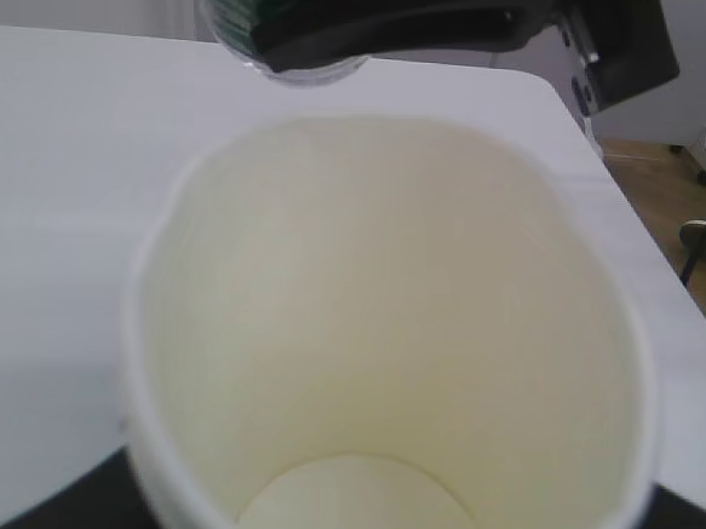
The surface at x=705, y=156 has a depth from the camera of 194.7 centimeters.
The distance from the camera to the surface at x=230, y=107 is 38.4 centimeters.
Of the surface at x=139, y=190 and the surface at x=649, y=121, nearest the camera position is the surface at x=139, y=190.
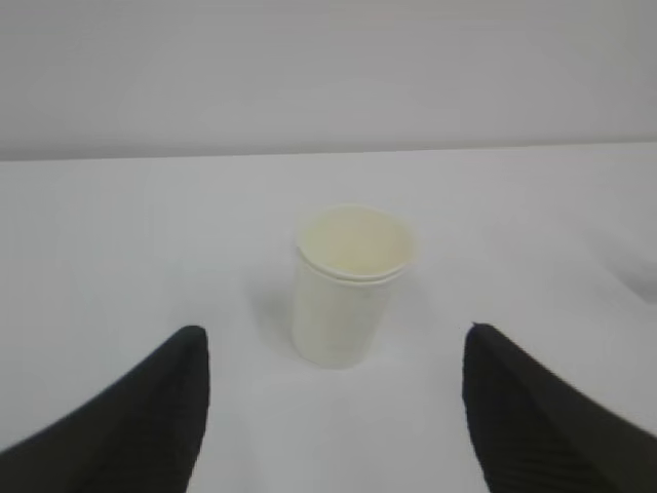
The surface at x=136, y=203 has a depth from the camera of 42.9 centimeters.
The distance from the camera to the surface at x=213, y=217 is 43.0 centimeters.
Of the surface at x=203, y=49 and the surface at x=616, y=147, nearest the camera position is the surface at x=203, y=49.
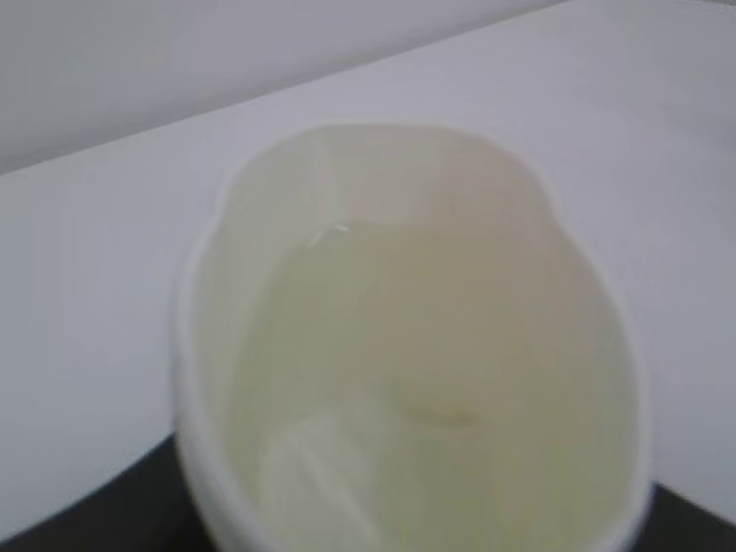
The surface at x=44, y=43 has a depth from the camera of 29.2 centimeters.
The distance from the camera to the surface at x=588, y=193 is 27.8 centimeters.
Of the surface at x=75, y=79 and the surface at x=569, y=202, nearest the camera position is the surface at x=569, y=202.
